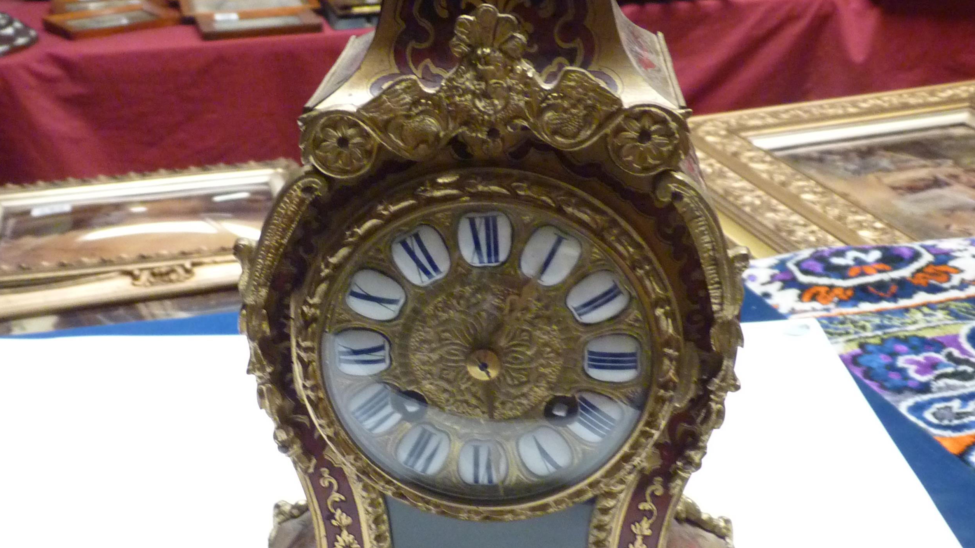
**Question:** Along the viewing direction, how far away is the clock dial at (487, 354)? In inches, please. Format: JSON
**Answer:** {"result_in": 21.1}

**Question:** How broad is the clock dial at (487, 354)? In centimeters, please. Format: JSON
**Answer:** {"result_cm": 10.3}

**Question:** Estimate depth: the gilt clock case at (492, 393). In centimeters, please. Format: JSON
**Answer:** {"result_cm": 54.1}

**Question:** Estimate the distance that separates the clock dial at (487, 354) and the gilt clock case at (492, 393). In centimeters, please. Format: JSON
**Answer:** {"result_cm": 1.3}

